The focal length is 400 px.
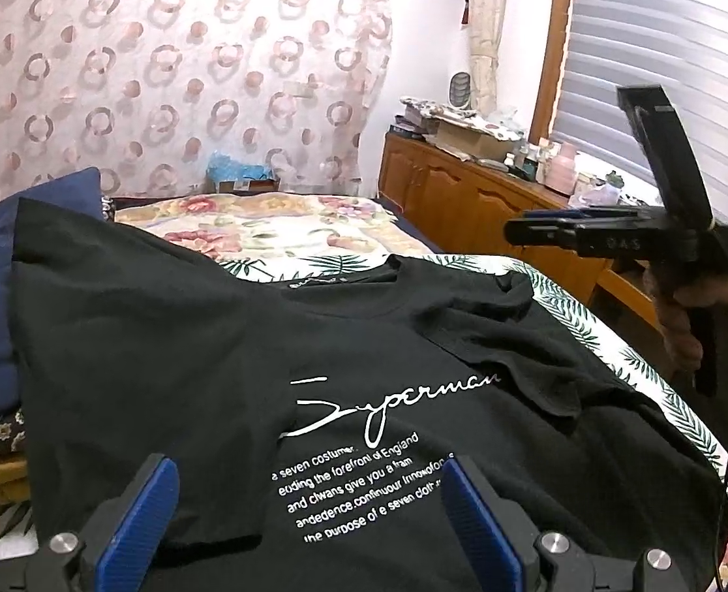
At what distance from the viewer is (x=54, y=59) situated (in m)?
1.21

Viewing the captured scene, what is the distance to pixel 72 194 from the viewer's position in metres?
0.25

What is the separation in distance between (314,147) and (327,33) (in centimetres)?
67.3

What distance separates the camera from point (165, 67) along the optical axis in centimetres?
155.0

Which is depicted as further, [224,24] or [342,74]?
[342,74]

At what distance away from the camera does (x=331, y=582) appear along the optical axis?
0.469ft

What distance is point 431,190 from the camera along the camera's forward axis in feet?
6.74

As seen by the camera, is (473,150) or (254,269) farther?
(473,150)

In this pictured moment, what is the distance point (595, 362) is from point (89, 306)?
417 millimetres

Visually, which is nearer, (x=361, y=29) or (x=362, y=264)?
(x=362, y=264)

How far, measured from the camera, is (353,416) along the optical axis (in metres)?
0.24

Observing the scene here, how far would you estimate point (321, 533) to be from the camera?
0.16 meters

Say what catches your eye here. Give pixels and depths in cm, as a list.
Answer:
- black T-shirt (184, 377): 19.6 cm

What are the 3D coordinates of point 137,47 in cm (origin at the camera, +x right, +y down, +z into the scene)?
(-99.9, -124.4, 142.4)

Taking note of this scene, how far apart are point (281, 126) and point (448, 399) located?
2040 mm

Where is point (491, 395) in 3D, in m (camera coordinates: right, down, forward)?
(0.097, 0.071, 0.285)

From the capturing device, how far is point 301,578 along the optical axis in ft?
0.46

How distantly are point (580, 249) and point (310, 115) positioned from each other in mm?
2086
